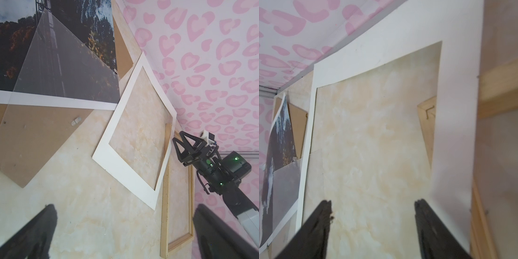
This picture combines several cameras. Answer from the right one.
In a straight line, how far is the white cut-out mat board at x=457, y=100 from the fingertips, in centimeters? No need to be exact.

Roughly 8 cm

